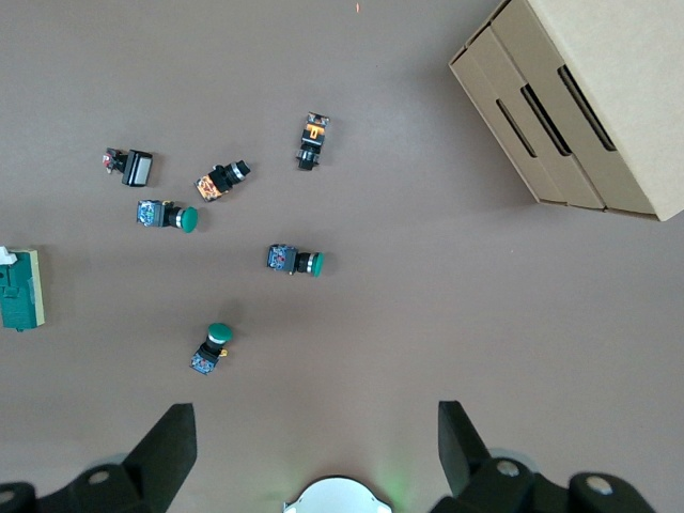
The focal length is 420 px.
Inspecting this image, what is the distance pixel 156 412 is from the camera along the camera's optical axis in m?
0.690

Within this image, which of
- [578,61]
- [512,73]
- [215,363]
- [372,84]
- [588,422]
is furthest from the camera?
[588,422]

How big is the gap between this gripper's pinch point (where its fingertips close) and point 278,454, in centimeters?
61.6

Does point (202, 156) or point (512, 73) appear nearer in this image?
point (512, 73)

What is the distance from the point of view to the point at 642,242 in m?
0.623

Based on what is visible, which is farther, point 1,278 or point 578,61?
point 1,278

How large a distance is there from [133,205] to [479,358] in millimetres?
590

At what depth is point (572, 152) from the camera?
17.14 inches

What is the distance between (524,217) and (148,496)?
0.613 metres

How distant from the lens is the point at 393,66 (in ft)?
1.895

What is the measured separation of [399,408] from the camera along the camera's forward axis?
0.685 m

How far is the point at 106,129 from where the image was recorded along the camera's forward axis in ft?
1.963

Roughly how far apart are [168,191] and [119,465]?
56.8cm

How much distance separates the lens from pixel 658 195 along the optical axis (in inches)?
14.24

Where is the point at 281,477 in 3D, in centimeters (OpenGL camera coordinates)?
(-10.9, -38.0, -71.3)

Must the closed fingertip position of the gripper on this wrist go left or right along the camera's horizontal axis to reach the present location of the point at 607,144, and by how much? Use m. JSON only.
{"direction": "right", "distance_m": 0.246}

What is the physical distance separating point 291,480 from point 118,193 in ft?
1.809

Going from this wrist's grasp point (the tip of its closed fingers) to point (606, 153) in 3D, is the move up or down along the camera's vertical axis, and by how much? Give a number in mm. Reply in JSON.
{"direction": "up", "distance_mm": 156}

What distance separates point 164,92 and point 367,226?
0.350 metres

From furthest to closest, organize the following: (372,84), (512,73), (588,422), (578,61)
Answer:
(588,422) → (372,84) → (512,73) → (578,61)

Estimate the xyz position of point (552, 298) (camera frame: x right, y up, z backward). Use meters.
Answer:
(0.324, -0.063, -0.643)

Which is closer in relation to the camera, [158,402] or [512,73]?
[512,73]

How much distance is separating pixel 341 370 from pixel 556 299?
1.172 feet

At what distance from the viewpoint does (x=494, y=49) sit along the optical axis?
435 mm

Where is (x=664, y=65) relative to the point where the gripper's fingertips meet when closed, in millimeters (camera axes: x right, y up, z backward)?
(276, 220, -177)

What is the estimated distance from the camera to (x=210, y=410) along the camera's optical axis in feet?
2.259

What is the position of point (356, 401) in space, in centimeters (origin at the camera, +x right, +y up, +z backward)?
(2.0, -23.7, -68.3)
